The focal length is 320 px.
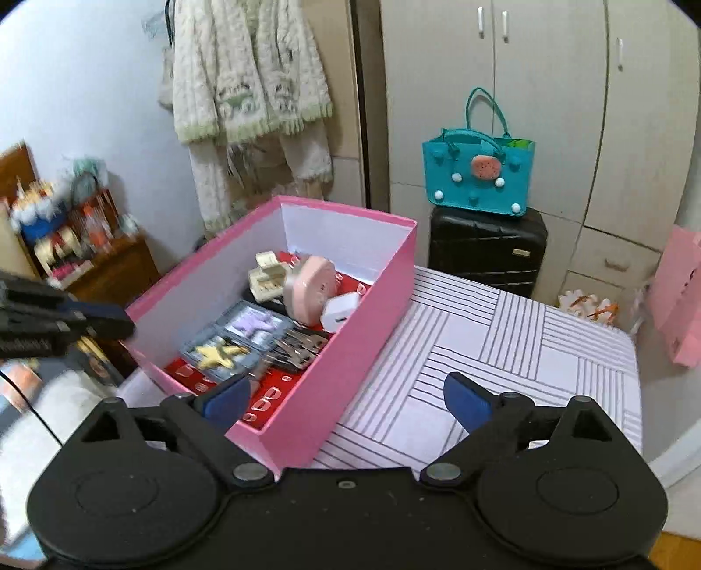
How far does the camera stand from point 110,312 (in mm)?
200

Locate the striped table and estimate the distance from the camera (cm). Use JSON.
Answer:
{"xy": [504, 342], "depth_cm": 36.0}

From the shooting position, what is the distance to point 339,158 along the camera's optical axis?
1.302m

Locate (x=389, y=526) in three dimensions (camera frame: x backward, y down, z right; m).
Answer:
(-0.044, 0.036, 0.007)

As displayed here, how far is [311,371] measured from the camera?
219mm

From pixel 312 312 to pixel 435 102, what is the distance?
0.876 metres

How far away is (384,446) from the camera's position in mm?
281

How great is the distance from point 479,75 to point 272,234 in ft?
2.700

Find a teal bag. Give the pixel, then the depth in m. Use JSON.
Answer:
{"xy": [478, 176], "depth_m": 0.768}

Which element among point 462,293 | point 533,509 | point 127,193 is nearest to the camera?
point 533,509

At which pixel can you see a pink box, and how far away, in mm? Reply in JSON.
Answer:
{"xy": [351, 351], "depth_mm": 276}

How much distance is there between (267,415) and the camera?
283 millimetres

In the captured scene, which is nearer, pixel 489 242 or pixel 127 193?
pixel 489 242

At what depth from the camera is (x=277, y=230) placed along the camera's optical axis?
461 mm

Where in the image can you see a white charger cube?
(340, 314)

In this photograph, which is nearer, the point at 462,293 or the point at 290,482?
the point at 290,482

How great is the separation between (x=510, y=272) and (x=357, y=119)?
2.658 ft

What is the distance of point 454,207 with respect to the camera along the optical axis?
89.7 centimetres

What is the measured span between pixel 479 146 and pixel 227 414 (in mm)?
876

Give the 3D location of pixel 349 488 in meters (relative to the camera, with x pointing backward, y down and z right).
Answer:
(-0.054, 0.034, 0.001)

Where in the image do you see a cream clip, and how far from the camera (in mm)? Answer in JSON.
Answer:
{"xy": [267, 281], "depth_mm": 398}

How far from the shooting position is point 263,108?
2.994 ft

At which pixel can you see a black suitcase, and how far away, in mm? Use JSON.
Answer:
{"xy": [486, 250], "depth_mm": 872}
